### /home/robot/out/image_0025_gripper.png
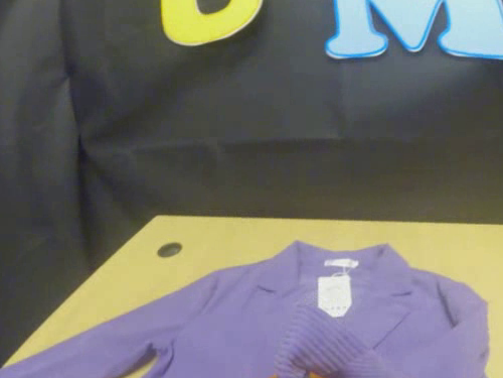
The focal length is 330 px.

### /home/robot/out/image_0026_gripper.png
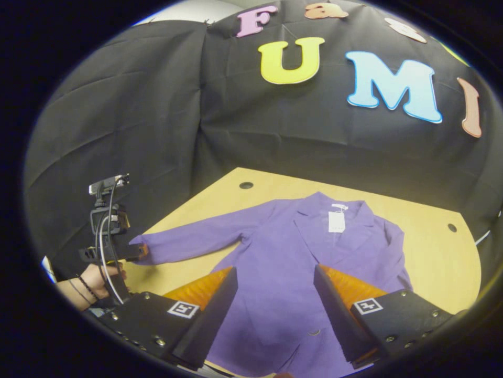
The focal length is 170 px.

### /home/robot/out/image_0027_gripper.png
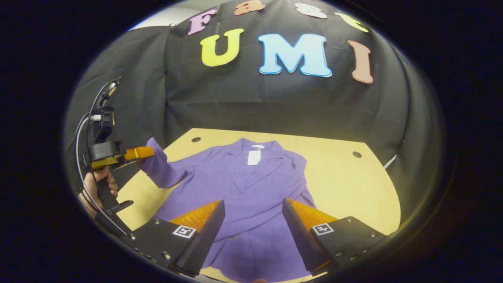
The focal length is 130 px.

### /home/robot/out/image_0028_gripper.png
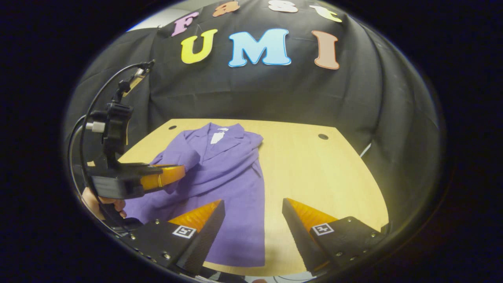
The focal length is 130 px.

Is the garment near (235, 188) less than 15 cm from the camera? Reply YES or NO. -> NO
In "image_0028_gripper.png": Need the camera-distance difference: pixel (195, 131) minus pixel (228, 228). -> 37 cm
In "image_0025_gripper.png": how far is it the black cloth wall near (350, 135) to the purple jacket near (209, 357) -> 48 cm
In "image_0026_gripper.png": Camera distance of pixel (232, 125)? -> 78 cm
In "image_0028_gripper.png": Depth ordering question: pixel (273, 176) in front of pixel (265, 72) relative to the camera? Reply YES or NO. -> YES
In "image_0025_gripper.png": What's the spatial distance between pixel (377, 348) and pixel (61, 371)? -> 42 cm
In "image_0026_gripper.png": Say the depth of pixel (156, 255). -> 33 cm
